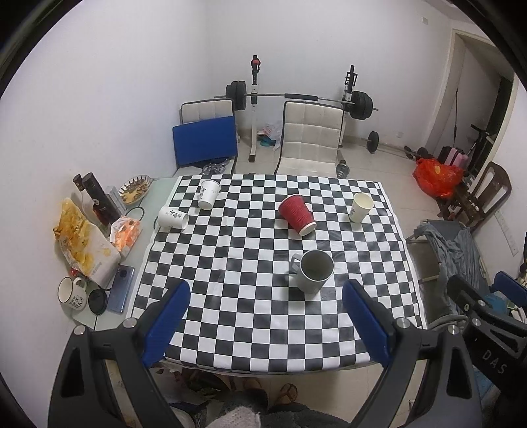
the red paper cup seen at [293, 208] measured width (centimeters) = 7
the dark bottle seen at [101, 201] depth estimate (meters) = 0.51
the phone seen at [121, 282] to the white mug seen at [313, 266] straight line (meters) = 0.58
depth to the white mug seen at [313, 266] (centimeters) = 50
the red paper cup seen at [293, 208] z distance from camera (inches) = 24
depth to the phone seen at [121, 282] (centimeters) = 50
